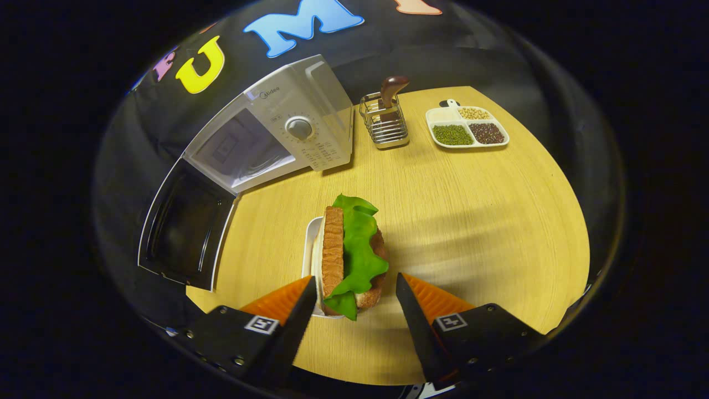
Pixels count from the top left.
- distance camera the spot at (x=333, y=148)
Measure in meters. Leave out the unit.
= 0.295
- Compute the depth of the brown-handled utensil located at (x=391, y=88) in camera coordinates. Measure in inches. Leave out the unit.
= 6.6
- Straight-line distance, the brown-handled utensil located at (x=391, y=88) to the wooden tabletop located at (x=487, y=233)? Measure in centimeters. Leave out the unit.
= 24.2
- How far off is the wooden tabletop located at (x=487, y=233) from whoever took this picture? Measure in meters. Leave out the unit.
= 0.187
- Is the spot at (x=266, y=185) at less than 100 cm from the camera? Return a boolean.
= true
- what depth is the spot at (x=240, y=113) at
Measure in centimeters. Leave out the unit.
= 23.7
